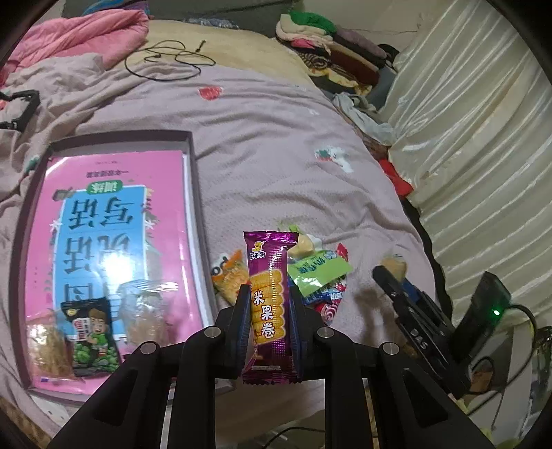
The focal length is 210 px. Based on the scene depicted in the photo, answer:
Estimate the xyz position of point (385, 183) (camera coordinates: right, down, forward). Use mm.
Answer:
(279, -129, 458)

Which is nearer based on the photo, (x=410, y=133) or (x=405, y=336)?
(x=405, y=336)

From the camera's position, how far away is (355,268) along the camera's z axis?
294 mm

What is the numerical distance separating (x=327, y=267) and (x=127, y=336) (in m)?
0.207

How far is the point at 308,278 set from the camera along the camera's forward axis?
0.213 meters

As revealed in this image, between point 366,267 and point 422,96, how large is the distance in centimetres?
175.1

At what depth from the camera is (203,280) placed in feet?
0.640

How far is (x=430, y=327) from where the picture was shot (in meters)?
0.146

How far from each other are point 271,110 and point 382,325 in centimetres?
46.3

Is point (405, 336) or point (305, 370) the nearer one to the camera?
point (305, 370)

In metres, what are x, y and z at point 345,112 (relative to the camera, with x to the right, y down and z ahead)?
(0.508, -0.843, 1.216)

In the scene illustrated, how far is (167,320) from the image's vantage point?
0.170m

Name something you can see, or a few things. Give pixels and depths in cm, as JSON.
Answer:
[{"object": "pink book", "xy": [114, 235], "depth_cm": 17.9}, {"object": "upright purple snack bar", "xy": [268, 304], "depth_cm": 10.6}, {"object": "tray", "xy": [193, 180], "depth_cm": 22.7}, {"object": "pink bedspread", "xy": [276, 138], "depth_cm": 36.1}]

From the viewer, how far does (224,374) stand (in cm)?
6.6

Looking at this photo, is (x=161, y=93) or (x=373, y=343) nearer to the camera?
(x=373, y=343)

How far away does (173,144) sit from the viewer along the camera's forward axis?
25.0cm

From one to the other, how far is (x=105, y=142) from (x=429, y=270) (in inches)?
25.67

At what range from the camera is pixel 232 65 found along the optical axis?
1.772 feet
